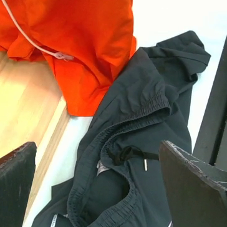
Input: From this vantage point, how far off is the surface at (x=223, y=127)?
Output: 492 millimetres.
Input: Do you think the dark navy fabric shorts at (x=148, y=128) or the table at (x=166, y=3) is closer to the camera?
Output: The dark navy fabric shorts.
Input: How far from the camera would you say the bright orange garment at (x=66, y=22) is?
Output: 441 millimetres.
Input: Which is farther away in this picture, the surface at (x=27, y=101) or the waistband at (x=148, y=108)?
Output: The surface at (x=27, y=101).
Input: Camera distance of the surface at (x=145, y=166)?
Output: 447 millimetres.
